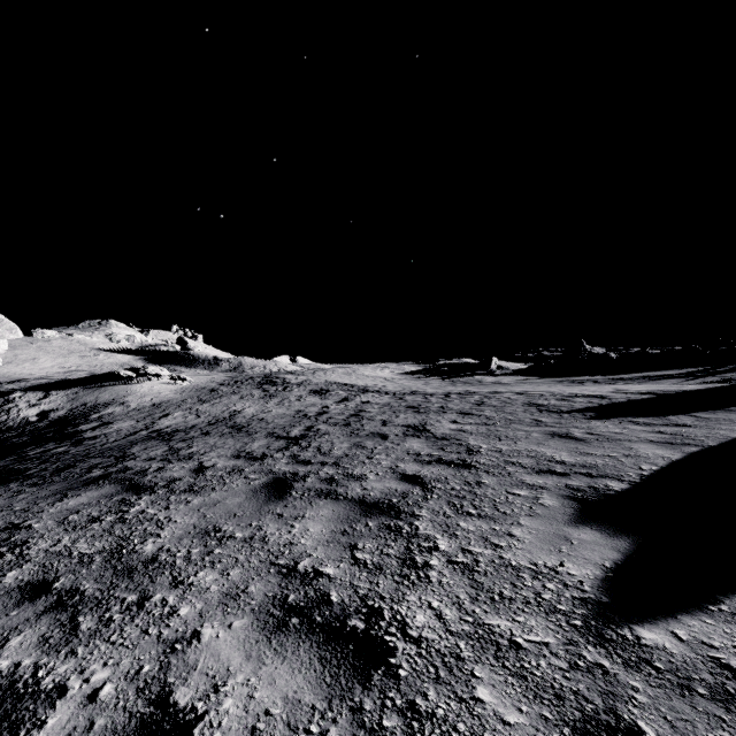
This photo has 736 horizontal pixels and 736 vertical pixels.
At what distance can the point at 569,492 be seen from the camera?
14.6ft

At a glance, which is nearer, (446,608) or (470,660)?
(470,660)

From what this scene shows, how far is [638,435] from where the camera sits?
24.5 feet

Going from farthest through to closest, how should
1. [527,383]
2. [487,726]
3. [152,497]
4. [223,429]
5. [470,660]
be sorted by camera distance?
[527,383], [223,429], [152,497], [470,660], [487,726]

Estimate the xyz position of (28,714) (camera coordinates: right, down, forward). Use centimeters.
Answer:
(-170, 173, 184)

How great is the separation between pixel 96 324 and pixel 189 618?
318 feet

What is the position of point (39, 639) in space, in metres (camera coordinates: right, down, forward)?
(-2.14, 1.77, 2.40)

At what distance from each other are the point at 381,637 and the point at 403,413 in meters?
11.0

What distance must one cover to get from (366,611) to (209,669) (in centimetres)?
96

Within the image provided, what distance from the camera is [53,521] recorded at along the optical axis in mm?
4680

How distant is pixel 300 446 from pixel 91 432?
1310 centimetres

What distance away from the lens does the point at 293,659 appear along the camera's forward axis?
2076 mm

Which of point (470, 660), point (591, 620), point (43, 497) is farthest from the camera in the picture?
point (43, 497)

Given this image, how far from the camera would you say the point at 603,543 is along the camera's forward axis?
3213 mm

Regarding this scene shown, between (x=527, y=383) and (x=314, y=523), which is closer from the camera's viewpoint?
(x=314, y=523)

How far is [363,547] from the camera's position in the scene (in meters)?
3.38

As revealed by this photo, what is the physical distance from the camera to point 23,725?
1.78 metres

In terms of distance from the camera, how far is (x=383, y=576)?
2.87 meters

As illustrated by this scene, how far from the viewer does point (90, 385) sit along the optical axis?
95.3 feet

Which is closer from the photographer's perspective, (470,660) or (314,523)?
(470,660)

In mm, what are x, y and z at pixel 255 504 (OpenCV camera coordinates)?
(-1447, 1759, 4750)

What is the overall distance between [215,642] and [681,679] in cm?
252

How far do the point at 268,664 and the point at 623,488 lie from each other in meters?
4.42
